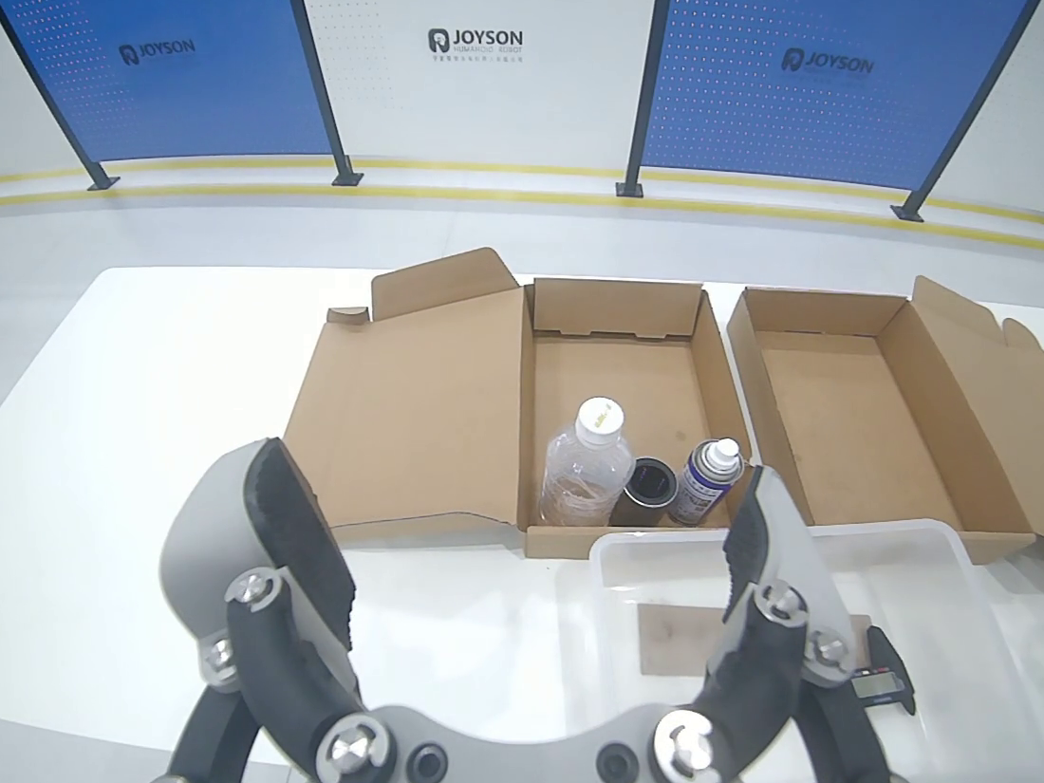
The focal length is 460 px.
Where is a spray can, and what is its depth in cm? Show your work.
Pixel: (715, 465)
Edge pixels: (685, 465), (724, 496)
Apparent size = sqrt((724 - 685)^2 + (496 - 465)^2) = 50 px
Actual size: about 4.1 cm
Depth = focal length * actual size / apparent size = 460 * 4.1 / 50 = 37.7 cm
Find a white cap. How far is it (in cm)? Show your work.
Pixel: (601, 419)
Edge pixels: (599, 397), (599, 447)
Apparent size = 447 - 397 = 50 px
Actual size: about 3.3 cm
Depth = focal length * actual size / apparent size = 460 * 3.3 / 50 = 30.4 cm
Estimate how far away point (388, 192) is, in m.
2.299
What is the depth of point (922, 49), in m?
1.660
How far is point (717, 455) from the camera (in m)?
0.367
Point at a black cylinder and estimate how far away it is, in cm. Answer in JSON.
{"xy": [651, 489], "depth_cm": 41.1}
